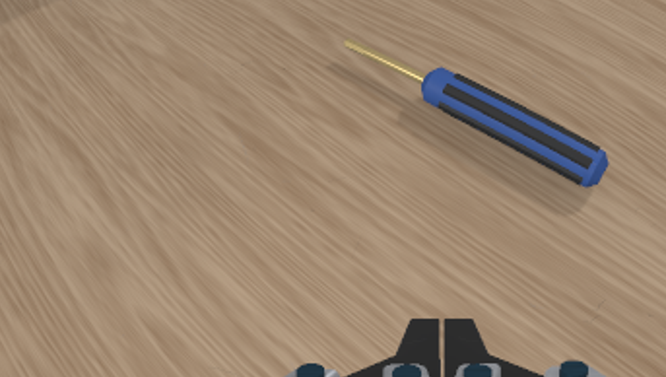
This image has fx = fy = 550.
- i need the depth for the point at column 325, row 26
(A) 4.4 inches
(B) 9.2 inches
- B
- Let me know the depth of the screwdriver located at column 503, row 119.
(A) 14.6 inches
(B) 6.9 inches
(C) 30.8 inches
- B
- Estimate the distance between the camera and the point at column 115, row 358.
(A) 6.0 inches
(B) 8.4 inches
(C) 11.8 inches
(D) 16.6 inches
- A
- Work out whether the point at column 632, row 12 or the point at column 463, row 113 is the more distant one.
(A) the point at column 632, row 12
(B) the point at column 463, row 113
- A
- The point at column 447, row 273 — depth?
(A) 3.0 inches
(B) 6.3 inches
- B
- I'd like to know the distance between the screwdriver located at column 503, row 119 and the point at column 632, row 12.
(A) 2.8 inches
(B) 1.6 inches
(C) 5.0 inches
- C
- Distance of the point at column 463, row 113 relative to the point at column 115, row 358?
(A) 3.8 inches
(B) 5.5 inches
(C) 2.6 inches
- B
